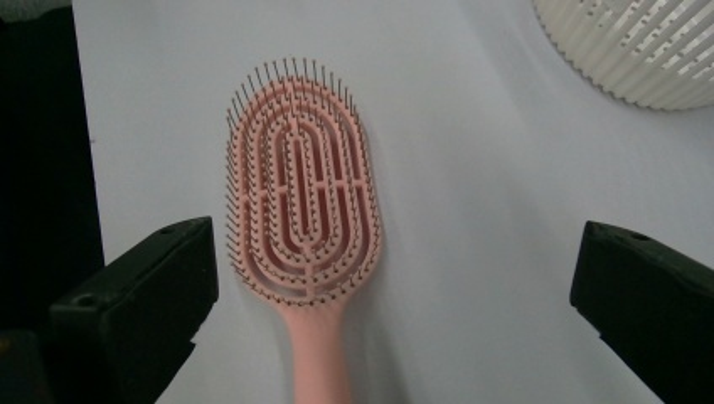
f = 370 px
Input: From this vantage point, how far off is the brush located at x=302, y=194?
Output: approximately 7 inches
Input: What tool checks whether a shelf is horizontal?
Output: A spirit level
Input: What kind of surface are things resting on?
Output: A plain, pale surface
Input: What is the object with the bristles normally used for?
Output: It is used for brushing and detangling hair.
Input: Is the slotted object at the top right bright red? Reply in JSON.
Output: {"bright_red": false, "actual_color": "off-white"}
